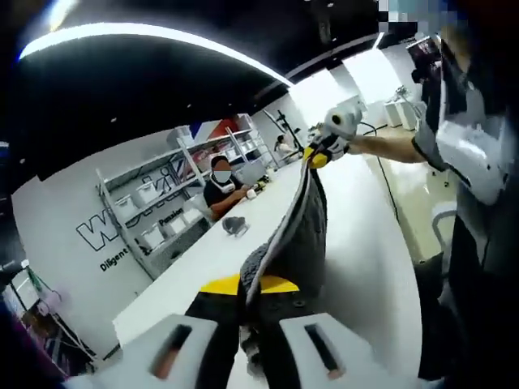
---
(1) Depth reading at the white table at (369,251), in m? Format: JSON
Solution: {"value_m": 0.34}
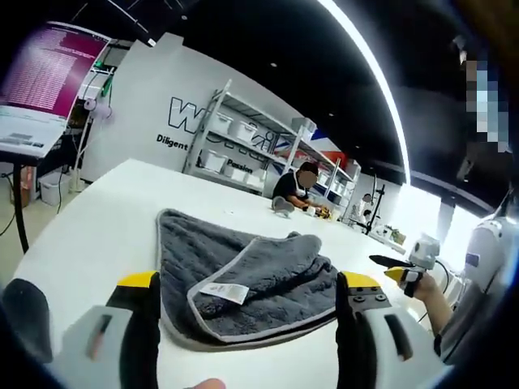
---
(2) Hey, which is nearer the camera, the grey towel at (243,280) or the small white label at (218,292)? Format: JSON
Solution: {"value": "small white label"}
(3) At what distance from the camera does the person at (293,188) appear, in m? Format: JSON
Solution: {"value_m": 1.77}
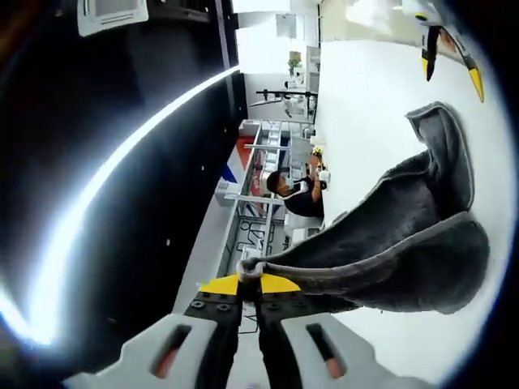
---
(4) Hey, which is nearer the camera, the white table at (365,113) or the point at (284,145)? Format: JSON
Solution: {"value": "white table at (365,113)"}
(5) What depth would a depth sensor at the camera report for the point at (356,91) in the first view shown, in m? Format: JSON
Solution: {"value_m": 4.33}
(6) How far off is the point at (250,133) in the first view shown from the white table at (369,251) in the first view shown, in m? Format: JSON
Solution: {"value_m": 5.31}
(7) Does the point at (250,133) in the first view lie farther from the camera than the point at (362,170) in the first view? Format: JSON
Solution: {"value": true}
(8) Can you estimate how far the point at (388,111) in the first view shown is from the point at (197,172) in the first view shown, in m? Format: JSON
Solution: {"value_m": 6.04}
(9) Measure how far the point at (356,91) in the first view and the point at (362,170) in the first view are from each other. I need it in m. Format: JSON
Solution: {"value_m": 5.82}
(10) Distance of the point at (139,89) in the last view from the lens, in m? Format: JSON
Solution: {"value_m": 1.65}
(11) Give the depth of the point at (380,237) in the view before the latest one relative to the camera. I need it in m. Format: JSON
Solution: {"value_m": 2.66}
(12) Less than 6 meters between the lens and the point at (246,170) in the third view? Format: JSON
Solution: {"value": true}
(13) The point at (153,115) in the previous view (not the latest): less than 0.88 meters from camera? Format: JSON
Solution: {"value": false}
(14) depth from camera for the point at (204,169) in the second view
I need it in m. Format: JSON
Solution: {"value_m": 2.16}
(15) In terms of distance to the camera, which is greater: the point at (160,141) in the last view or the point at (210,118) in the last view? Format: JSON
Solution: {"value": "point at (210,118) in the last view"}
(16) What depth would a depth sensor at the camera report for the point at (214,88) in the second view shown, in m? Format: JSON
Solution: {"value_m": 2.34}
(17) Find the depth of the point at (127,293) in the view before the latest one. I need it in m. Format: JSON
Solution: {"value_m": 0.06}
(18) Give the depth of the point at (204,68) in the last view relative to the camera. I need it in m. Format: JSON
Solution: {"value_m": 3.06}
